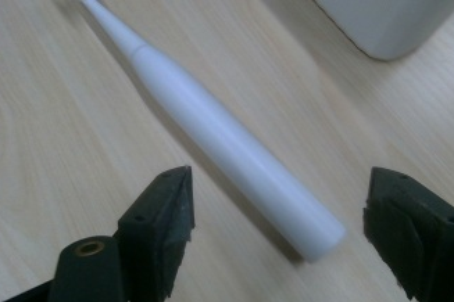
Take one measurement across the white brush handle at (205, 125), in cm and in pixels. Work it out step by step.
True span ≈ 2.4 cm
Opposite edges: (191, 139), (224, 109)
Span in pixels = sqrt((224 - 191)^2 + (139 - 109)^2) = 45 px
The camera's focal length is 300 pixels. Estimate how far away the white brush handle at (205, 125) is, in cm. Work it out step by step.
Depth = focal length * true span / span in pixels = 300 * 2.4 / 45 = 16.0 cm
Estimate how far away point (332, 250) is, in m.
0.165
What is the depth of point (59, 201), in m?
0.155
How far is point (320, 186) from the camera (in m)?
0.177
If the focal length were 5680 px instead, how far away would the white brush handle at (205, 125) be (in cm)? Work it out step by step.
Depth = focal length * true span / span in pixels = 5680 * 2.4 / 45 = 302.9 cm
